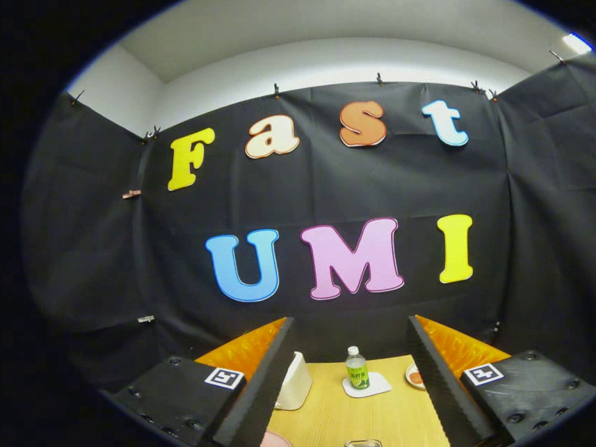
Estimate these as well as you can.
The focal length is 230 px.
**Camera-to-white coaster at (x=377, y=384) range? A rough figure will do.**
Roughly 517mm

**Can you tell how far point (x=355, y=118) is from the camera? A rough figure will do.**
Roughly 882mm

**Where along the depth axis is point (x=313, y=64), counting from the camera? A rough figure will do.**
Roughly 1082mm

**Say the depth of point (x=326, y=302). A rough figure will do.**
Roughly 814mm

